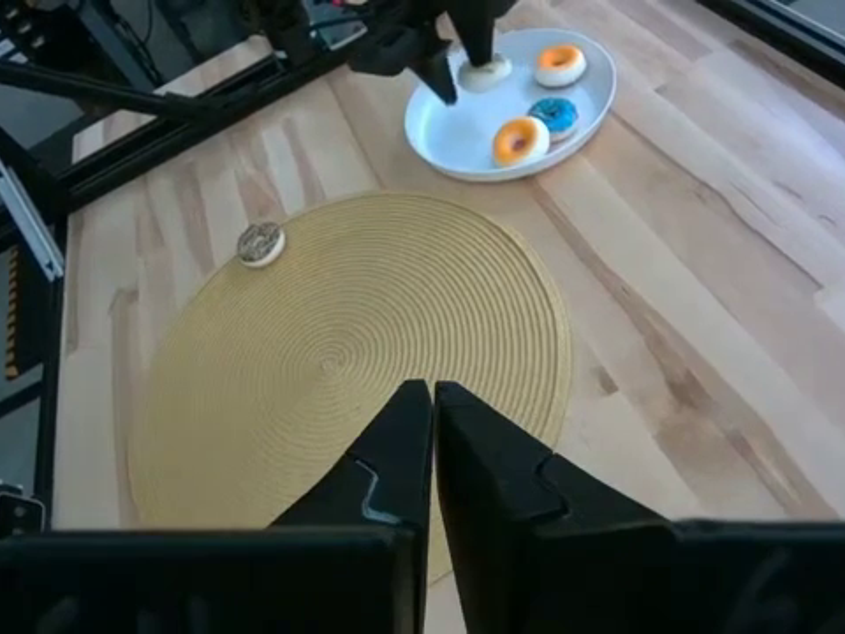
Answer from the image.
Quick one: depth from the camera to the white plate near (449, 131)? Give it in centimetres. 56 cm
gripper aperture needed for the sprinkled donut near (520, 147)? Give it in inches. 2 in
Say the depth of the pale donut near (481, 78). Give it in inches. 20 in
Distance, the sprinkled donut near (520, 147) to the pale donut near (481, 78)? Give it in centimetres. 8 cm
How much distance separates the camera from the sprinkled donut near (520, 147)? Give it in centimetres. 49 cm
